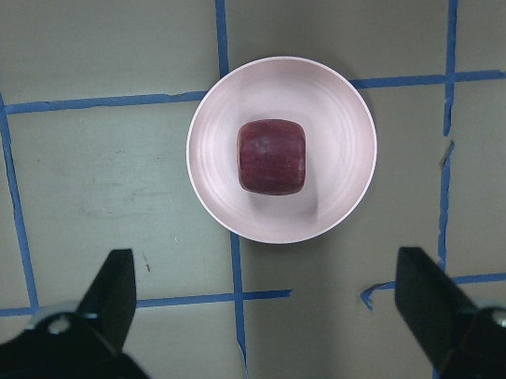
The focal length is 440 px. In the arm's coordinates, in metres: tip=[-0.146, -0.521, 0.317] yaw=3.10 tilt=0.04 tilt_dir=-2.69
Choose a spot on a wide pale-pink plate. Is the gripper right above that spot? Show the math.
Wide pale-pink plate: pixel (342, 156)
Where the gripper would land: (241, 146)
Offset right in the picture ≈ 0.110 m
Offset up in the picture ≈ -0.023 m
Picture right, in the arm's axes = (cos(yaw), sin(yaw)) = (cos(3.10), sin(3.10)) = (-0.999, 0.042)
Picture up, in the arm's axes = (-sin(yaw), cos(yaw)) = (-0.042, -0.999)
Move = offset right × picture right + offset up × picture up = 0.110 × (-0.999, 0.042) + (-0.023) × (-0.042, -0.999) = (-0.109, 0.028) m
New position = tip + move = (-0.146, -0.521) + (-0.109, 0.028) = (-0.255, -0.493) m
Distance to move = √((-0.109)² + 0.028²) = 0.113 m
Lined up (within 0.02 m)? 0.113 ≥ 0.02, so no
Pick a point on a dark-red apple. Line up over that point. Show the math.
Dark-red apple: pixel (272, 156)
Where the gripper would land: (241, 146)
Offset right in the picture ≈ 0.027 m
Offset up in the picture ≈ -0.009 m
Picture right, in the arm's axes = (cos(yaw), sin(yaw)) = (cos(3.10), sin(3.10)) = (-0.999, 0.042)
Picture up, in the arm's axes = (-sin(yaw), cos(yaw)) = (-0.042, -0.999)
Move = offset right × picture right + offset up × picture up = 0.027 × (-0.999, 0.042) + (-0.009) × (-0.042, -0.999) = (-0.027, 0.010) m
New position = tip + move = (-0.146, -0.521) + (-0.027, 0.010) = (-0.173, -0.511) m
Distance to move = √((-0.027)² + 0.010²) = 0.029 m
Lined up already (within 0.02 m)? 0.029 ≥ 0.02, so no
